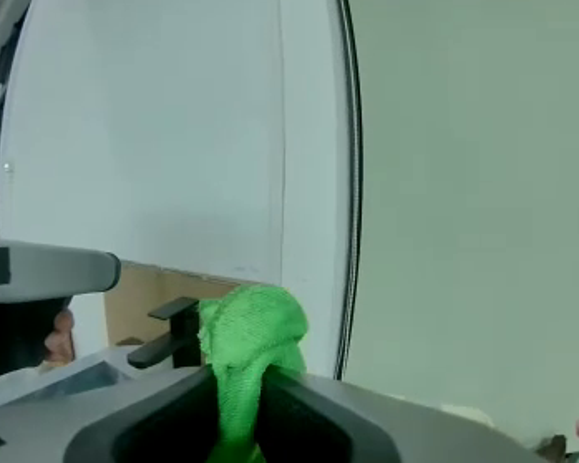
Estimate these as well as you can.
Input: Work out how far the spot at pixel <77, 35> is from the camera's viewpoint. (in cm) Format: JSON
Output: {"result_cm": 72.2}
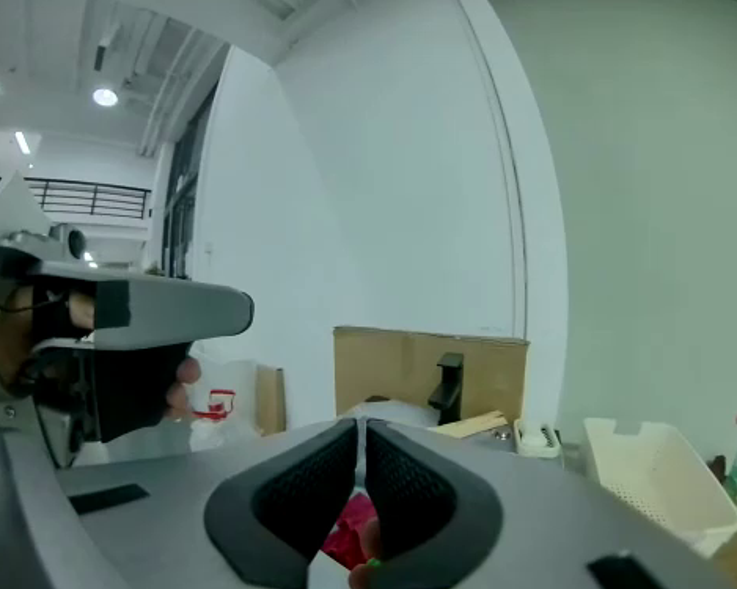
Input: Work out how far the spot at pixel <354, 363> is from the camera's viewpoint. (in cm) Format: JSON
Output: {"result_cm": 77.8}
